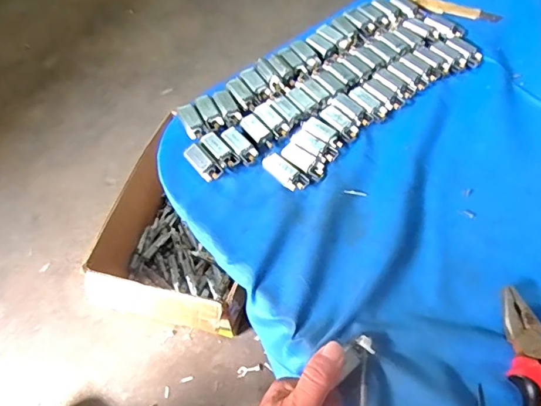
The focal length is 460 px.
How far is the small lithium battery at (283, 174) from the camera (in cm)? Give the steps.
Endpoints: (265, 157), (304, 188)
True span: about 4.8 cm
Apparent span = sqrt((304 - 265)^2 + (188 - 157)^2) = 50 px
Depth = focal length * true span / apparent span = 460 * 4.8 / 50 = 44.2 cm
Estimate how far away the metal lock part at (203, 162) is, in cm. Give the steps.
Endpoints: (188, 146), (216, 178)
True span: about 4.2 cm
Apparent span = sqrt((216 - 188)^2 + (178 - 146)^2) = 43 px
Depth = focal length * true span / apparent span = 460 * 4.2 / 43 = 44.9 cm
